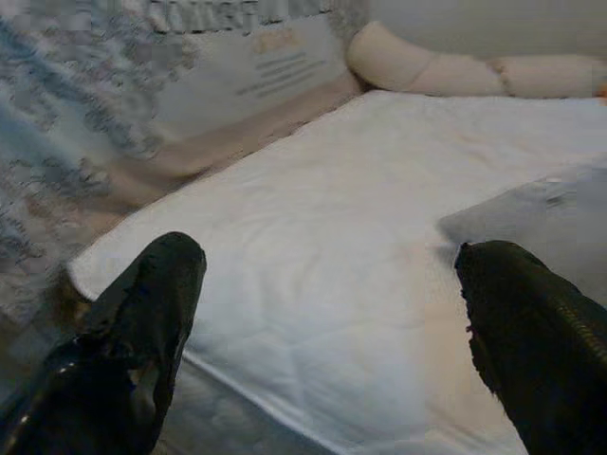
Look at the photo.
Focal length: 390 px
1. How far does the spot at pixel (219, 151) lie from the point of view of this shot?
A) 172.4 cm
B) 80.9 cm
B
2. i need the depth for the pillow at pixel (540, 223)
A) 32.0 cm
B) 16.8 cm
A
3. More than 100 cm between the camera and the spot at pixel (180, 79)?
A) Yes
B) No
B
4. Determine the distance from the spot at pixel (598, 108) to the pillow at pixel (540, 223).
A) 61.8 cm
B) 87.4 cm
B
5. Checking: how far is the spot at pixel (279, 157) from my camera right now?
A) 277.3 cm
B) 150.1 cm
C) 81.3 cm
C
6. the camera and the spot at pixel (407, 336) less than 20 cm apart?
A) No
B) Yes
A
